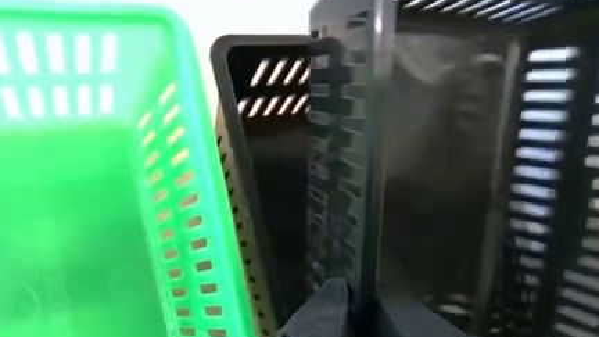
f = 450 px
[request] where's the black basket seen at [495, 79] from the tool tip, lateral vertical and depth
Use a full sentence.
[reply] The hand-frame displacement from the fingertips to the black basket seen at [495, 79] is 5.5 centimetres to the right, 4.9 centimetres up and 8.4 centimetres forward.
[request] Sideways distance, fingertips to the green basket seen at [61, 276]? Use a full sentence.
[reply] Seen from the wrist camera, the green basket seen at [61, 276] is offset from the fingertips by 10.4 centimetres to the left.
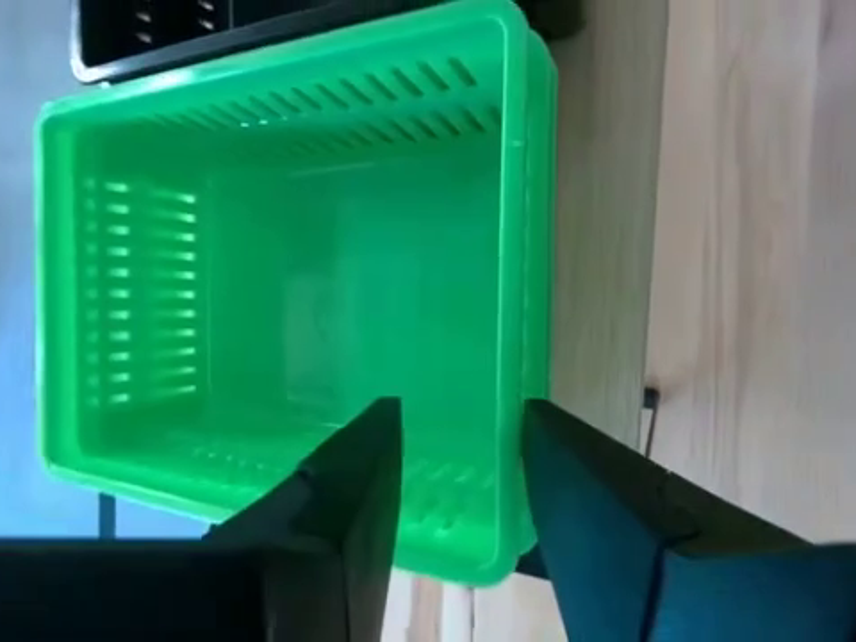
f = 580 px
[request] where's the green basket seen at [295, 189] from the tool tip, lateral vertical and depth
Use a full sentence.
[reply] The hand-frame displacement from the fingertips to the green basket is 5.7 centimetres to the left, 3.0 centimetres up and 12.2 centimetres forward.
